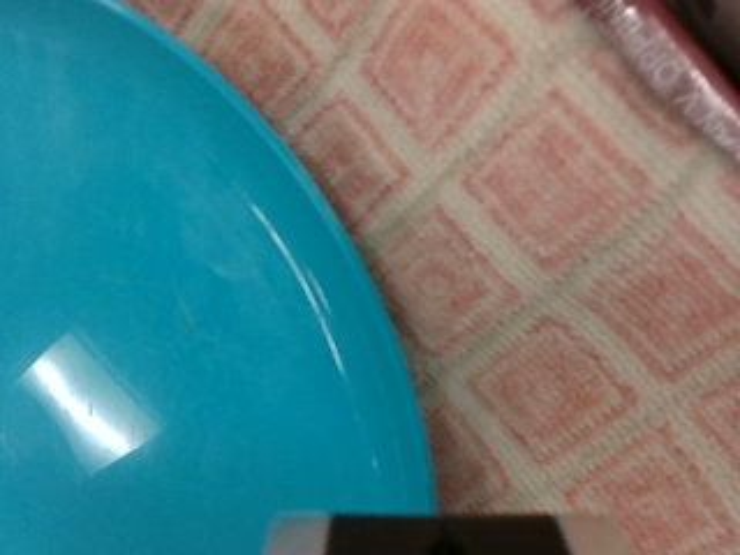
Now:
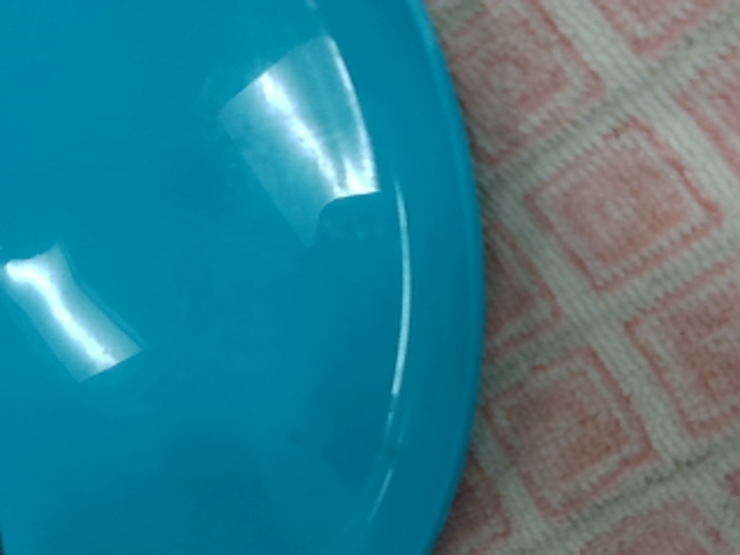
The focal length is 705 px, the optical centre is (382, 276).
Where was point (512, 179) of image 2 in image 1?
[454, 370]
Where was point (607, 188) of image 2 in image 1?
[535, 378]
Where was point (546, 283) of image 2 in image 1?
[495, 460]
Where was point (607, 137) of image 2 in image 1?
[529, 336]
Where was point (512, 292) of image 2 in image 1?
[467, 468]
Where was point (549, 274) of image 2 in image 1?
[496, 451]
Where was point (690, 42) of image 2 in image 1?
[587, 259]
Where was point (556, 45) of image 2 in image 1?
[476, 260]
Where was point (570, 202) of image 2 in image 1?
[506, 390]
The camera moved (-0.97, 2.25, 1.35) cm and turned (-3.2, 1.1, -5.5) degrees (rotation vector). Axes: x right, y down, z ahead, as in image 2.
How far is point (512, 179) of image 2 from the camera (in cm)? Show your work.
Same point in image 1: (454, 370)
Lens distortion: small
Without the rotation = (454, 370) rotated by (3.2, -1.1, 5.5) degrees = (433, 336)
Shift in y = 336 - 179 = 157 px
Pixels from centre = 336 - 276 = 60 px
Depth = (focal length * move down - pixels from centre * move ahead) / shift = (705 * 2.25 - 60 * 1.35) / 157 = (1586.25 - 81) / 157 = 1505.25 / 157 = 9.6 cm
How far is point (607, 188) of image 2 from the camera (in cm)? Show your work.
Same point in image 1: (535, 378)
Lens distortion: small
Without the rotation = (535, 378) rotated by (3.2, -1.1, 5.5) degrees = (511, 351)
Shift in y = 351 - 188 = 163 px
Pixels from centre = 351 - 276 = 75 px
Depth = (focal length * move down - pixels from centre * move ahead) / shift = (705 * 2.25 - 75 * 1.35) / 163 = (1586.25 - 101.25) / 163 = 1485 / 163 = 9.1 cm
